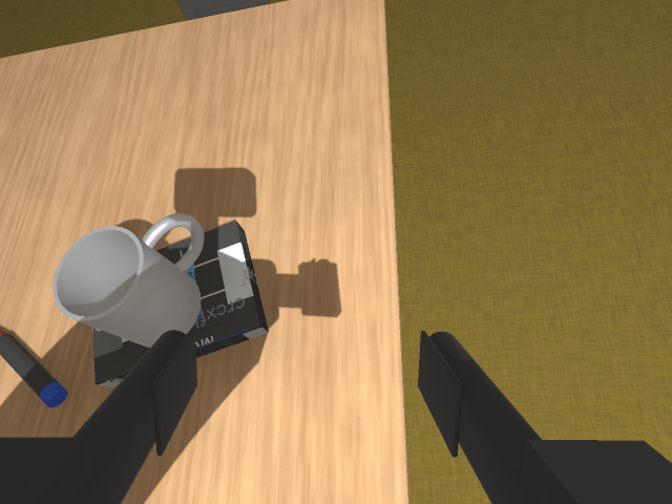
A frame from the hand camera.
The distance from the camera to the surface at [219, 247] is 370 mm.
The range from the camera to the box near [218, 310] is 346 mm.
Measured from the camera, the surface at [49, 436] is 352 mm away.
